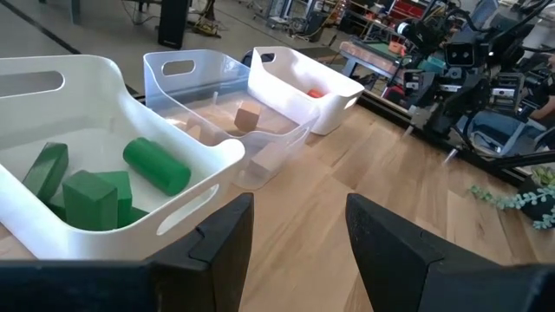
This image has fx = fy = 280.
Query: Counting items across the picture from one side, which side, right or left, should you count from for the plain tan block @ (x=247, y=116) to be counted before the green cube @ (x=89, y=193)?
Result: right
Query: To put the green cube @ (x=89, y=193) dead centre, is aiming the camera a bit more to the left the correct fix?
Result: yes
